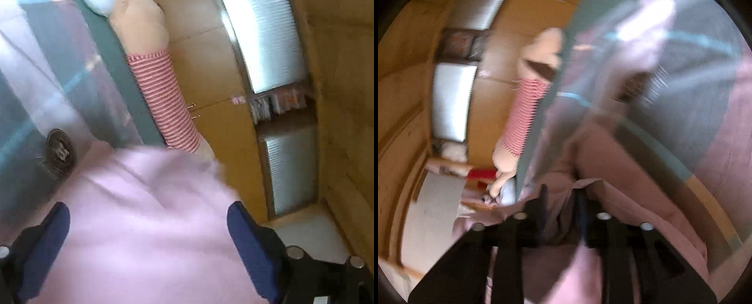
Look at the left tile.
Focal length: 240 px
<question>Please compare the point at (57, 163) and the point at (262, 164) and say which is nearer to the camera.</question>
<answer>The point at (57, 163).</answer>
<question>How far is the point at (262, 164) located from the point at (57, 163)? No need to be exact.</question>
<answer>54 inches.</answer>
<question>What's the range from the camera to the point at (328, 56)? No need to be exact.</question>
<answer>38 inches.</answer>
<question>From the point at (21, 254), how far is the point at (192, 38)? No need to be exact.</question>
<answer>47 inches.</answer>
